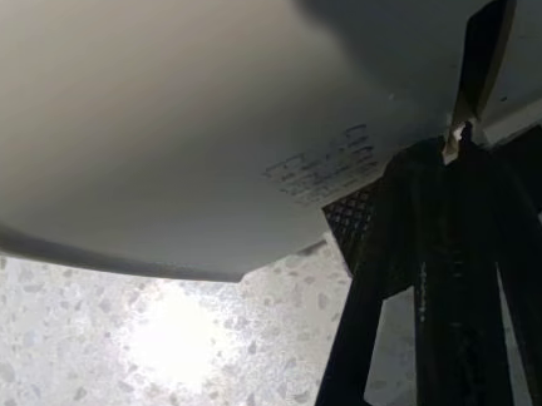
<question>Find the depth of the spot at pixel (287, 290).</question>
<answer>Approximately 0.223 m</answer>
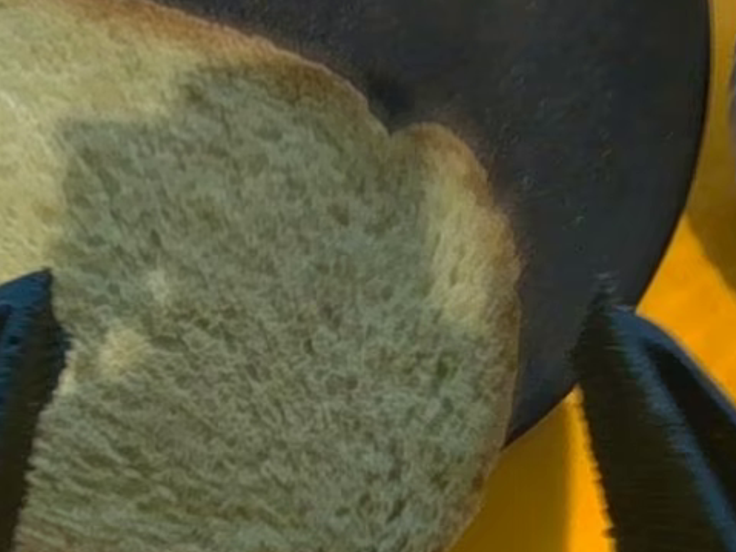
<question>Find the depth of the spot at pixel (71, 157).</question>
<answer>Approximately 0.162 m</answer>
